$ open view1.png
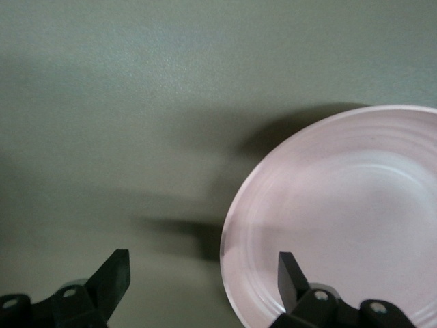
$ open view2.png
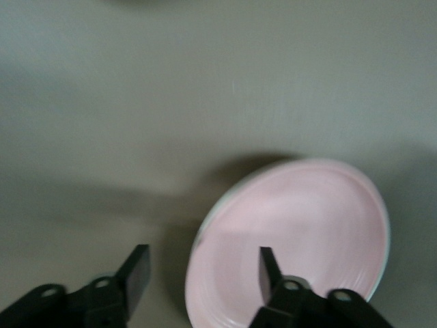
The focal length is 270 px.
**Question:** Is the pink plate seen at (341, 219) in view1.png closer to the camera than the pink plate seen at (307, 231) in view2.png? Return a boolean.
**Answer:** true

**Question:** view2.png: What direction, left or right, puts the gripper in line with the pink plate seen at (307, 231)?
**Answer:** right

